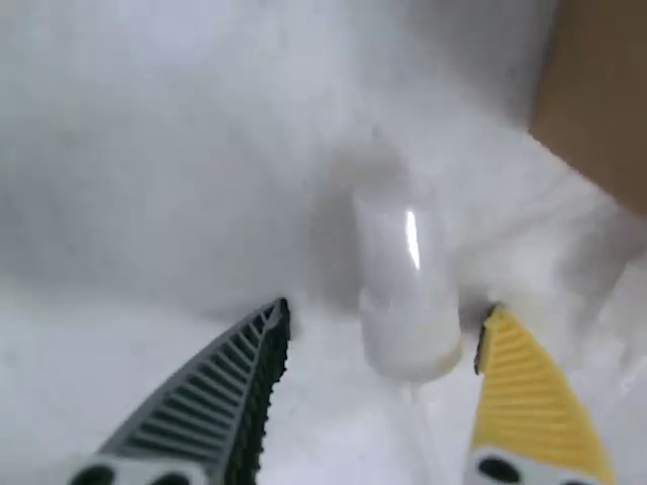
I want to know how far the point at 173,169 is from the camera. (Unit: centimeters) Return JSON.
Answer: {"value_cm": 10.6}
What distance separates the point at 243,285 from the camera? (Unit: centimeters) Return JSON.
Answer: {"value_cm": 12.0}
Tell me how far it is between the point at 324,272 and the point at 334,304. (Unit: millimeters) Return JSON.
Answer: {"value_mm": 10}
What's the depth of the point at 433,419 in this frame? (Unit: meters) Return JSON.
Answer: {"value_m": 0.141}
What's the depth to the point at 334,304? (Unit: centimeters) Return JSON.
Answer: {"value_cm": 12.3}
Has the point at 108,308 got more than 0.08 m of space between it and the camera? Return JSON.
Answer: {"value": true}
